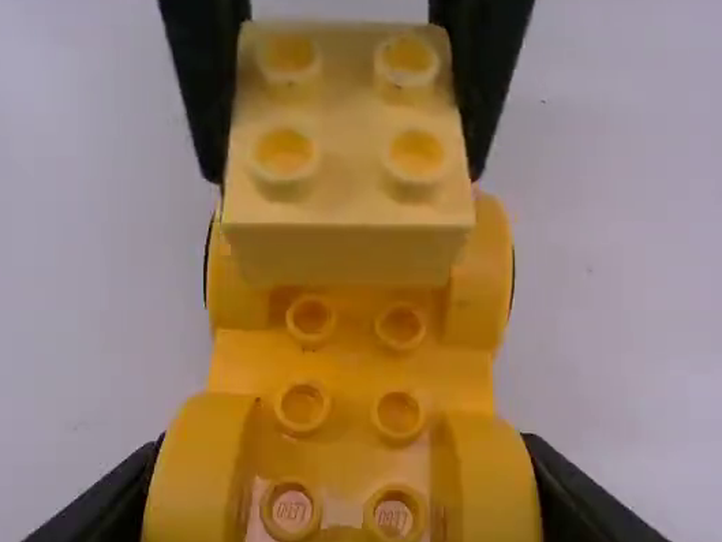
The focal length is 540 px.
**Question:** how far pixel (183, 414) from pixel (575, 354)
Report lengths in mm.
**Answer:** 90 millimeters

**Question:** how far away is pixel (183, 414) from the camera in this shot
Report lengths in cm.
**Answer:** 8.3 centimeters

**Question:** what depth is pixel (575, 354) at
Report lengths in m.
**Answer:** 0.128 meters

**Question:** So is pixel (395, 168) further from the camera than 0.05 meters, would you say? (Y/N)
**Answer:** Y

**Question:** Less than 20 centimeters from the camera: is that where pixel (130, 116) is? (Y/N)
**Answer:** Y

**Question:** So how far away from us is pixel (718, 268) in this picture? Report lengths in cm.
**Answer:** 14.6 centimeters

